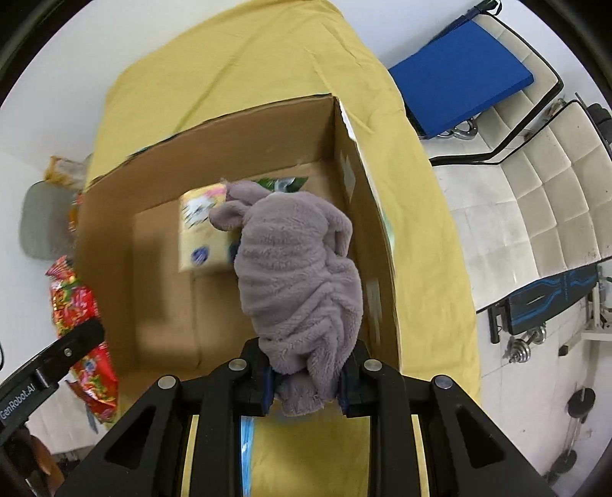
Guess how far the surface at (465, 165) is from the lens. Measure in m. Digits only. 0.563
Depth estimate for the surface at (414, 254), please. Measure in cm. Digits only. 24.9
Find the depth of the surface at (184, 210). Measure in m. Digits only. 0.241
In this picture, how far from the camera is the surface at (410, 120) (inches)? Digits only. 23.1
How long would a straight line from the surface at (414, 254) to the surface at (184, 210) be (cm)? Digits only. 26.7
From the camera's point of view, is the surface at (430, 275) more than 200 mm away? Yes.
